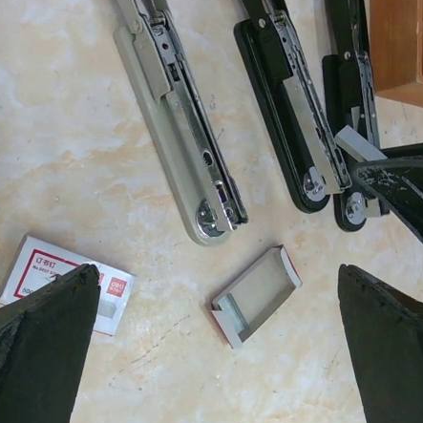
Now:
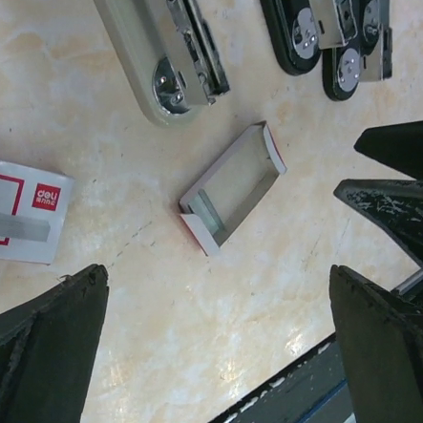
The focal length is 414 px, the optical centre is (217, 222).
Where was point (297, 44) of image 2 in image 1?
[309, 190]
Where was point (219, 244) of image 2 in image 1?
[242, 340]
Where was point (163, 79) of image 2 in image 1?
[203, 213]
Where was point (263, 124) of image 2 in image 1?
[280, 247]
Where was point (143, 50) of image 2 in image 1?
[191, 194]
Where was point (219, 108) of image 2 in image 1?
[246, 234]
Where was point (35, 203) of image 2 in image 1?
[109, 290]
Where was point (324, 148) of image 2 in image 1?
hidden
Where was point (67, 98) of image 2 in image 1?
[138, 223]
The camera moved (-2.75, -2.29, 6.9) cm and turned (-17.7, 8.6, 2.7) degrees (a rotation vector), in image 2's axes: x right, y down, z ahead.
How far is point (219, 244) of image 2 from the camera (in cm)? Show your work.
In image 1: (242, 340)
Lens distortion: small
Without the rotation = (242, 340) rotated by (17.7, -8.6, -2.7) degrees = (182, 209)
Disparity in x = 182 - 219 = -37 px
Pixels from centre = 182 - 217 = -35 px
Depth = (focal length · move right - pixels from centre · move ahead) / disparity = (414 · (-2.75) - (-35) · 6.9) / (-37) = (-1138.5 - (-241.5)) / (-37) = -897 / (-37) = 24.2 cm
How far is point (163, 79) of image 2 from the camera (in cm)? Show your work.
In image 1: (203, 213)
Lens distortion: small
Without the rotation = (203, 213) rotated by (17.7, -8.6, -2.7) degrees = (133, 81)
Disparity in x = 133 - 163 = -30 px
Pixels from centre = 133 - 217 = -84 px
Depth = (focal length · move right - pixels from centre · move ahead) / disparity = (414 · (-2.75) - (-84) · 6.9) / (-30) = (-1138.5 - (-579.6)) / (-30) = -558.9 / (-30) = 18.6 cm
